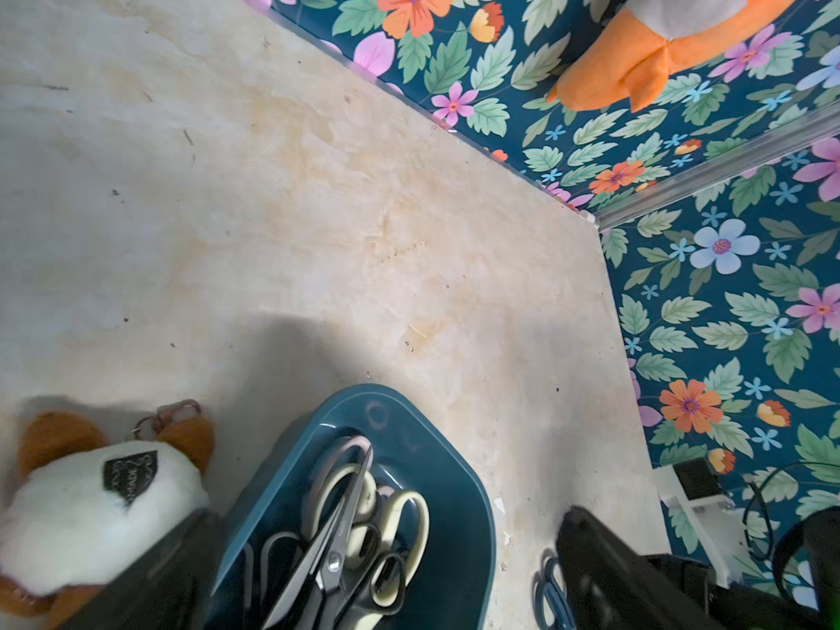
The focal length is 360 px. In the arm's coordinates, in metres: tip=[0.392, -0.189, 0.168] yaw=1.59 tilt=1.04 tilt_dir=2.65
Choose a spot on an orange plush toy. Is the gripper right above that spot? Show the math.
Orange plush toy: pixel (660, 36)
Spot straight below the gripper: (274, 506)
Offset right in the picture ≈ 0.237 m
Offset up in the picture ≈ 0.342 m
Picture right, in the arm's axes = (cos(yaw), sin(yaw)) = (cos(1.59), sin(1.59)) = (-0.019, 1.000)
Picture up, in the arm's axes = (-sin(yaw), cos(yaw)) = (-1.000, -0.019)
Move = offset right × picture right + offset up × picture up = 0.237 × (-0.019, 1.000) + 0.342 × (-1.000, -0.019) = (-0.347, 0.231) m
New position = tip + move = (0.392, -0.189) + (-0.347, 0.231) = (0.045, 0.042) m
Distance to move = √((-0.347)² + 0.231²) = 0.417 m
Lined up (within 0.02 m)? 0.417 ≥ 0.02, so no
